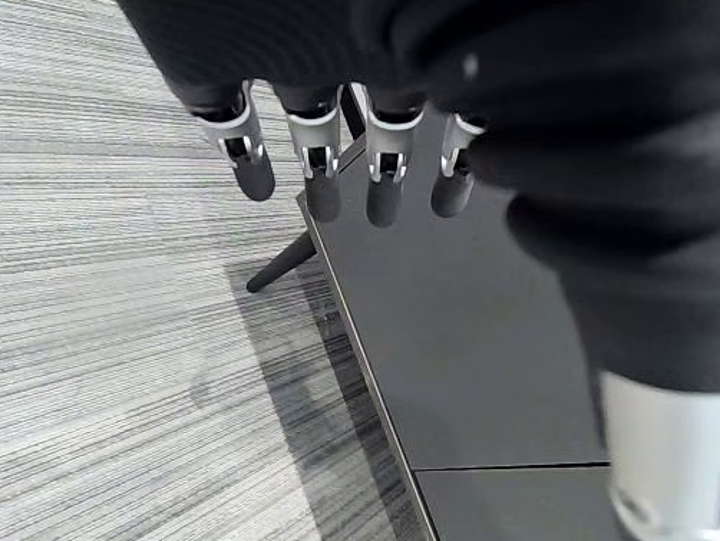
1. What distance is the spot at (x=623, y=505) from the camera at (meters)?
roughly 0.077 m
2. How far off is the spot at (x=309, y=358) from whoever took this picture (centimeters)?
roughly 72.9 cm
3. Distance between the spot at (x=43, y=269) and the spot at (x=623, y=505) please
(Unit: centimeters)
roughly 64.3 cm
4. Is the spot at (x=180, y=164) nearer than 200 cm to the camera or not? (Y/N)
Y
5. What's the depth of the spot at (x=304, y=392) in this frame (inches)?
roughly 27.7 in
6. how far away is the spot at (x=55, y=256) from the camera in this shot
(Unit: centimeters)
roughly 56.4 cm
